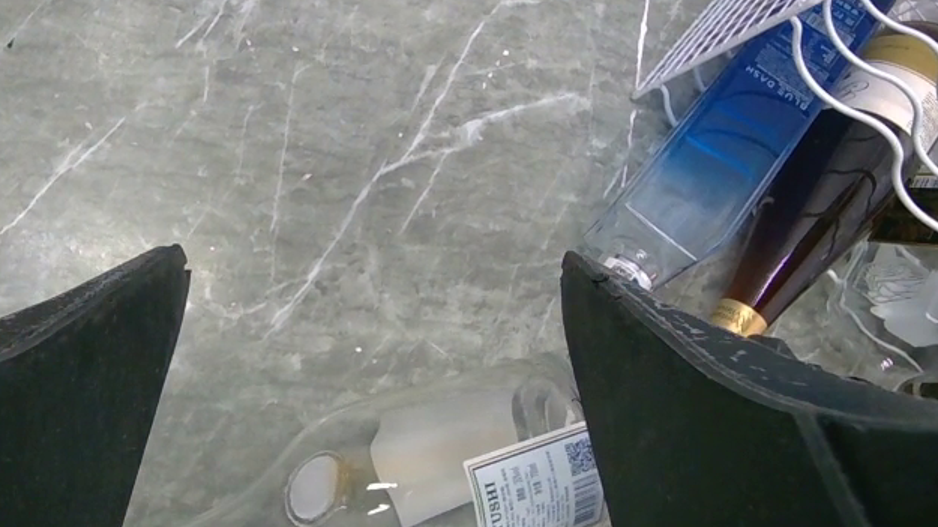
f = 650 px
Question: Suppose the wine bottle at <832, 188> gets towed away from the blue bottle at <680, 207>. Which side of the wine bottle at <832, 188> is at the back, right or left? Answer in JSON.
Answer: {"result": "left"}

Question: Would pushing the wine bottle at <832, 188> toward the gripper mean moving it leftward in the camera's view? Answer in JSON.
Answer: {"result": "yes"}

